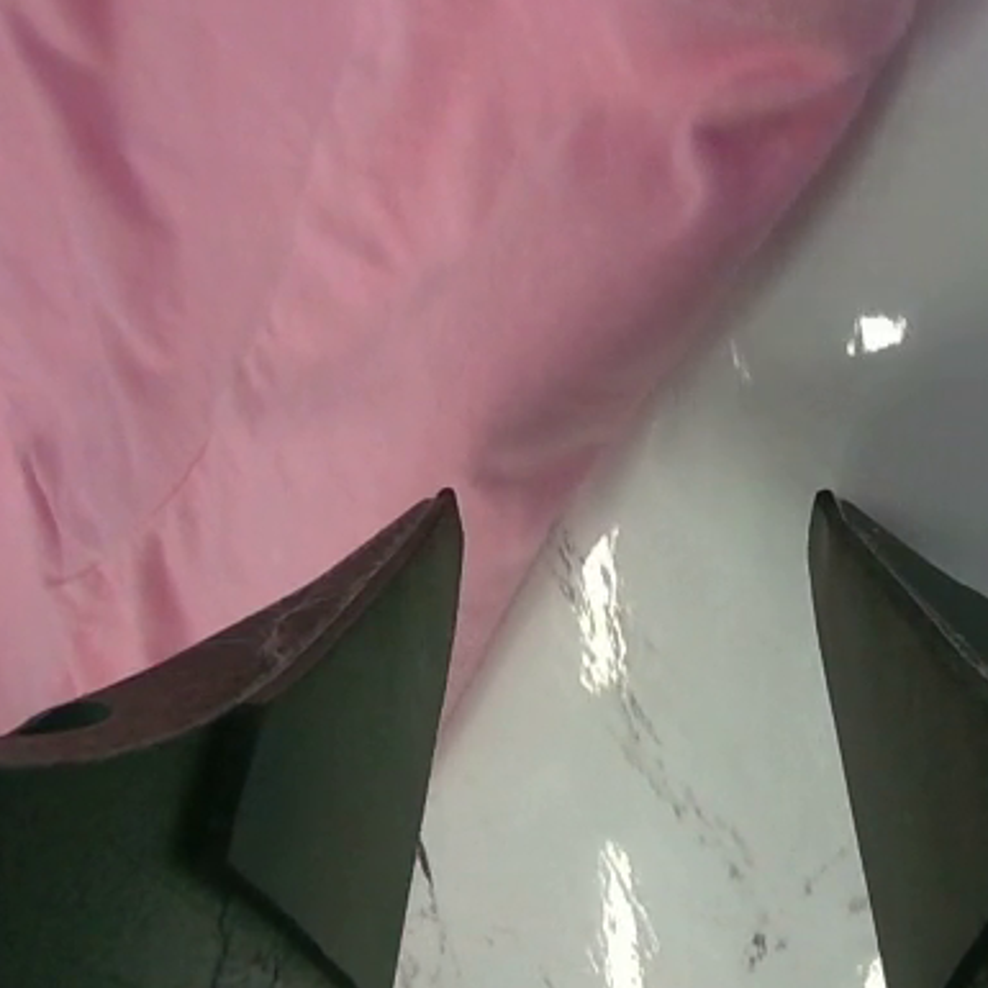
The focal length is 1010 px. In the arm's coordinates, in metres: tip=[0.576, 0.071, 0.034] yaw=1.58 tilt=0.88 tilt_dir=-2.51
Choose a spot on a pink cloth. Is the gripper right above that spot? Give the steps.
Pink cloth: at (375, 111)
Going straight down, the gripper lands at: (705, 489)
Gap right in the image ≈ -0.062 m
Gap up in the image ≈ 0.062 m
Image right, in the arm's axes = (cos(yaw), sin(yaw)) = (cos(1.58), sin(1.58)) = (-0.009, 1.000)
Image up, in the arm's axes = (-sin(yaw), cos(yaw)) = (-1.000, -0.009)
Move = gap right * image right + gap up * image up = -0.062 * (-0.009, 1.000) + 0.062 * (-1.000, -0.009) = (-0.061, -0.063) m
Goal = tip + move = (0.576, 0.071) + (-0.061, -0.063) = (0.515, 0.008) m
Distance to move = sqrt((-0.061)^2 + (-0.063)^2) = 0.088 m
Lined up (within 0.02 m)? 0.088 >= 0.02, so no
